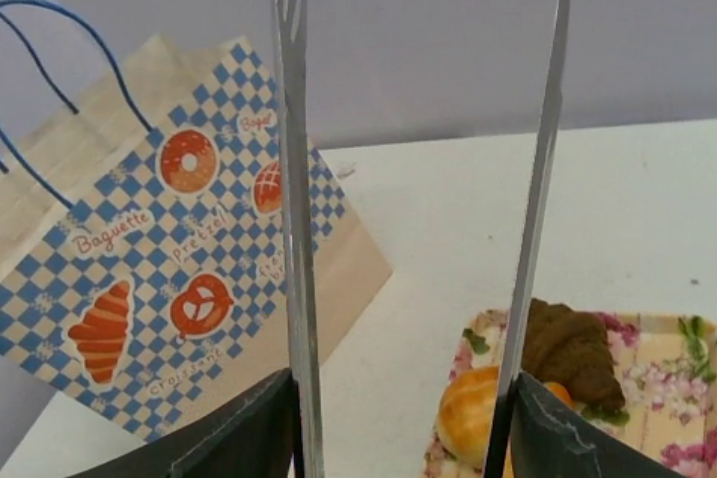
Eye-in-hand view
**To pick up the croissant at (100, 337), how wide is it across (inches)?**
1.2 inches

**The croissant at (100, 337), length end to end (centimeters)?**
6.2 centimeters

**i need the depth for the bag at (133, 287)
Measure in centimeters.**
41.2 centimeters

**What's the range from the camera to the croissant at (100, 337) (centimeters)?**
40.0 centimeters

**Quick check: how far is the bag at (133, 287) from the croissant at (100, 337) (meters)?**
0.040 meters

